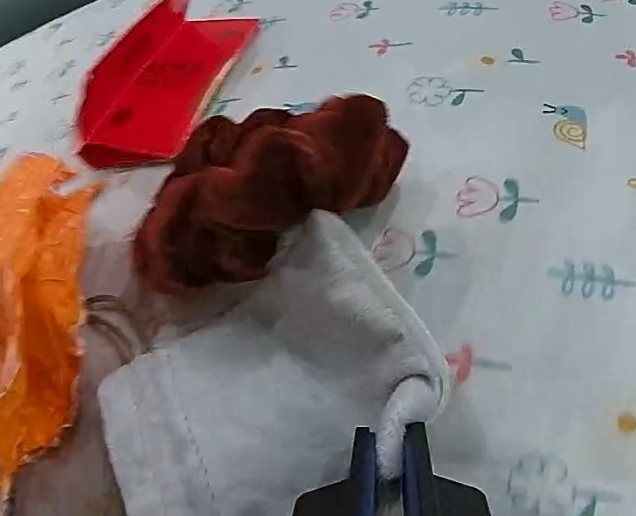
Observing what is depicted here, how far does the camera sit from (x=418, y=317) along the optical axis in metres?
0.143

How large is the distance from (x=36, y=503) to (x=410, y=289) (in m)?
0.141

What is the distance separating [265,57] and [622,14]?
6.15 inches

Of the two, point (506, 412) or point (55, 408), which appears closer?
point (506, 412)

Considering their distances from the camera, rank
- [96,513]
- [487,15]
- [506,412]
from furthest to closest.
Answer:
[487,15]
[96,513]
[506,412]

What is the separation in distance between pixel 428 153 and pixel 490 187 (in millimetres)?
25

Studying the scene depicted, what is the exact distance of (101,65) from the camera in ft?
0.659

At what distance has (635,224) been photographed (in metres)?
0.136

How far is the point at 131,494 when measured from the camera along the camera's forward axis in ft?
0.443

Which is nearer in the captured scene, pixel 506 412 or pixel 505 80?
pixel 506 412

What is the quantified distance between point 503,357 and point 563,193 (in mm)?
55

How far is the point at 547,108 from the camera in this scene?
6.64 inches

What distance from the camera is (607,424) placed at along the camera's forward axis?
0.112 m

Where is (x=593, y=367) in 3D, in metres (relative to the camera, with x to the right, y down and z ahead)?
(0.068, 0.026, 0.120)

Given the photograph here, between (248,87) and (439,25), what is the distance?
84mm

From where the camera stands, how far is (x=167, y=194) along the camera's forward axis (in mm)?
151

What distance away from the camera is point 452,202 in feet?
0.523

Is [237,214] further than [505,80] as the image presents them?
No

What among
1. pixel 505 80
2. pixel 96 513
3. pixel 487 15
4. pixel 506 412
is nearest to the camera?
pixel 506 412

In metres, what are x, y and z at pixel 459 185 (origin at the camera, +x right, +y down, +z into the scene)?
(0.043, -0.023, 0.162)

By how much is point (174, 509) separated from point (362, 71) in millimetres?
168

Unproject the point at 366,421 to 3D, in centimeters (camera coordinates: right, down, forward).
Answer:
(1.1, 3.9, 12.6)

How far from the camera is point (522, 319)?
0.437ft
